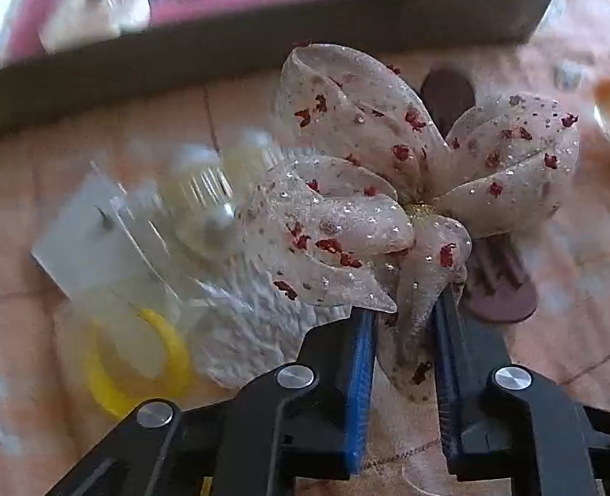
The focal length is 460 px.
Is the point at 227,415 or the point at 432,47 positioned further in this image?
the point at 432,47

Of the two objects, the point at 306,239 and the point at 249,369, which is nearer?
the point at 306,239

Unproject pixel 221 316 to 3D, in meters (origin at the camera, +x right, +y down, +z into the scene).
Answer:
(-0.028, 0.023, 0.149)

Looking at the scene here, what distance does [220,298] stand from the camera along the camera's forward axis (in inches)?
5.94

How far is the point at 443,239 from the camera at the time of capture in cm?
10.7

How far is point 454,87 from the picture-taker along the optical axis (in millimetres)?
168

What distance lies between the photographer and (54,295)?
14.7cm

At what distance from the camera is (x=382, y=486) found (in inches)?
5.15

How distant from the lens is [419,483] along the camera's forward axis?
131mm

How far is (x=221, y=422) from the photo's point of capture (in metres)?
0.078

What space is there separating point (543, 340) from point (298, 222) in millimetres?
105

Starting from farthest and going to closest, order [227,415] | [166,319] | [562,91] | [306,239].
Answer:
1. [562,91]
2. [166,319]
3. [306,239]
4. [227,415]

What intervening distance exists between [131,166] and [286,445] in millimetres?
130

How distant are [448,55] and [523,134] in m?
0.098

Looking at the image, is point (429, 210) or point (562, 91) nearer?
point (429, 210)

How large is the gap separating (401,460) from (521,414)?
0.077 meters

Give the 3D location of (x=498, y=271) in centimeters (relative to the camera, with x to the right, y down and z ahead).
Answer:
(6.9, 1.0, 15.5)

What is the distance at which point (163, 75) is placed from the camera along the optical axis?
0.557 ft

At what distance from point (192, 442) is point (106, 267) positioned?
0.086 metres

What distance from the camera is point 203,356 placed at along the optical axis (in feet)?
0.468

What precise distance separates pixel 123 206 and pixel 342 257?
0.083m

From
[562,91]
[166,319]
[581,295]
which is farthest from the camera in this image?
[562,91]

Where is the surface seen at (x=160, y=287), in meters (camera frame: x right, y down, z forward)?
(-0.046, 0.013, 0.139)
